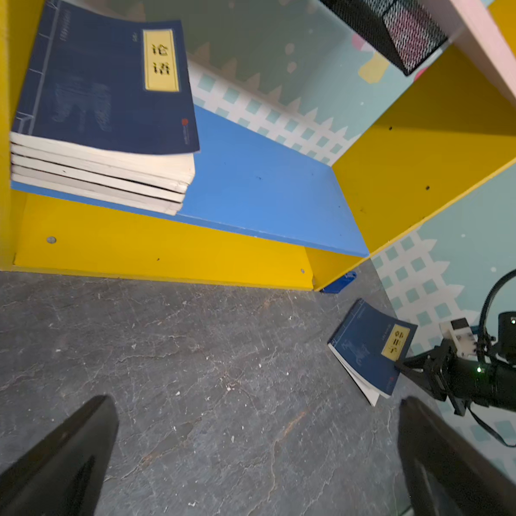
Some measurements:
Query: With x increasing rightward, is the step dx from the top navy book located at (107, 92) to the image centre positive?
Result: Yes
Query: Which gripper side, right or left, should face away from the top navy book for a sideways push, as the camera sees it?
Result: Right
